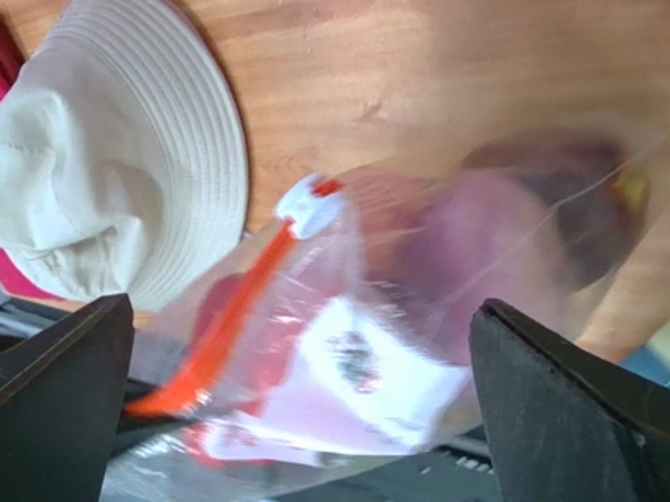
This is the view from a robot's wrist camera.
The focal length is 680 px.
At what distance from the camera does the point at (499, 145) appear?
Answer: 0.354 meters
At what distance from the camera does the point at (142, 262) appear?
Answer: 0.493 meters
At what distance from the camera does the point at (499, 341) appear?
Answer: 0.129 meters
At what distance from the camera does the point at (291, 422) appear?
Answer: 0.198 meters
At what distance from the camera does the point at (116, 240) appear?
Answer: 0.483 meters
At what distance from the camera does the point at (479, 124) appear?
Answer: 0.357 meters
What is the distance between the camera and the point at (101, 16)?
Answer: 0.435 meters
